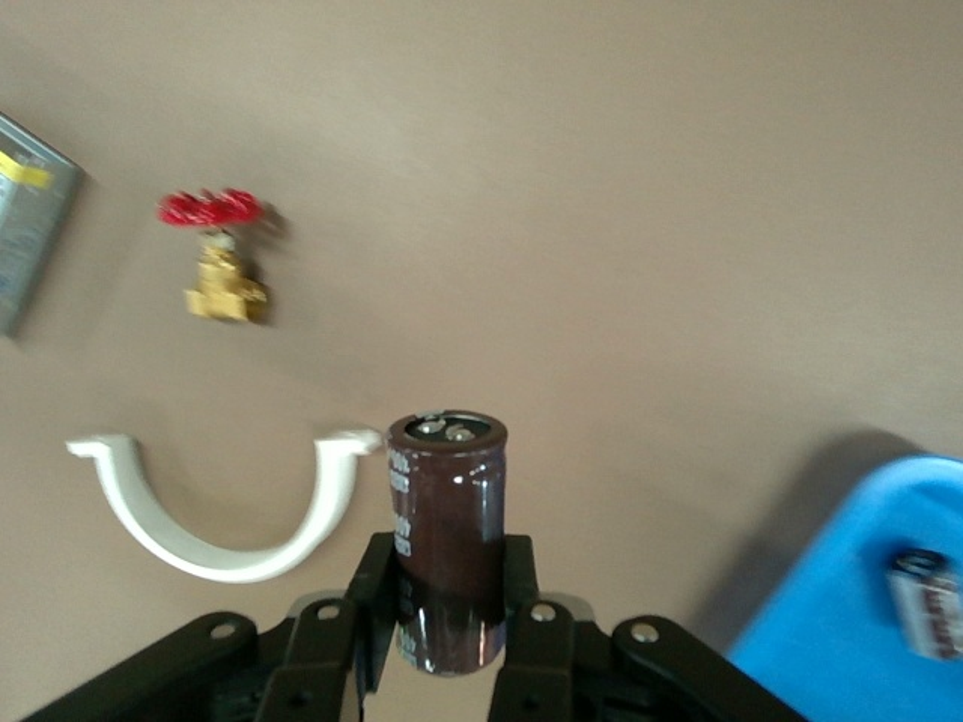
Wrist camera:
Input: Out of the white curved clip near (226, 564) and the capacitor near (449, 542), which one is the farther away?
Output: The white curved clip.
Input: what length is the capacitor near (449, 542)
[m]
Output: 0.067 m.
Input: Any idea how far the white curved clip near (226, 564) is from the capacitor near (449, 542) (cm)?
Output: 29.4 cm.
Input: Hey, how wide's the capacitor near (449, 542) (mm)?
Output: 27 mm.
